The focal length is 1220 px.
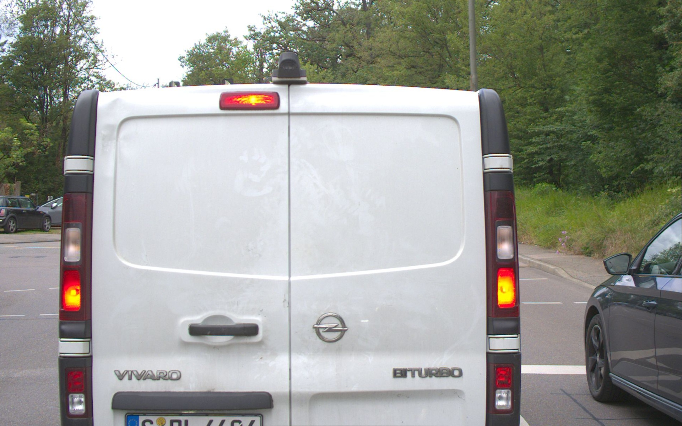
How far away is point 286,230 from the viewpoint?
4632mm

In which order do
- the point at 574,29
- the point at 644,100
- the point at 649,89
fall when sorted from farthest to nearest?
the point at 574,29, the point at 649,89, the point at 644,100

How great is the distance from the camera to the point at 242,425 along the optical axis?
4.57 m

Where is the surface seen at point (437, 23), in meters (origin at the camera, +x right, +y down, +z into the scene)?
(5.29, -9.92, 65.44)

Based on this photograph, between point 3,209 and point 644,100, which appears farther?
point 3,209

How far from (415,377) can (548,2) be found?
131ft

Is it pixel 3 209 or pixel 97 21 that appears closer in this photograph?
pixel 3 209

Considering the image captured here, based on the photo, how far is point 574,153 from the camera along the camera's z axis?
39897 mm

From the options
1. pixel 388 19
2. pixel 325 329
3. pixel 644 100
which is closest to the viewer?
pixel 325 329

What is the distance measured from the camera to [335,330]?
15.1 feet

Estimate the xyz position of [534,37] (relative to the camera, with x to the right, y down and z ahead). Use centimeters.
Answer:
(680, -592, 4233)

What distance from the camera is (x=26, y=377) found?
1004 centimetres

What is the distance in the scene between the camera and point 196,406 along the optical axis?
457 centimetres

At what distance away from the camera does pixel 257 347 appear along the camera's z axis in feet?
14.7

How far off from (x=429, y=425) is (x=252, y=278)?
2.86ft

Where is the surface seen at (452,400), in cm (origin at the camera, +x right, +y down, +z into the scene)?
(44, 73, 466)

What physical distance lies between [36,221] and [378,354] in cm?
4279

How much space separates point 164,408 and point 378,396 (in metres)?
0.81

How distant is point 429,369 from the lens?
462 cm

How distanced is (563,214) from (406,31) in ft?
140

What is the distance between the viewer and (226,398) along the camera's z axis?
4397 mm

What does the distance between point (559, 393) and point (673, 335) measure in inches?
91.6

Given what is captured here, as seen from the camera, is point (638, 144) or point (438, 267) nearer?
point (438, 267)
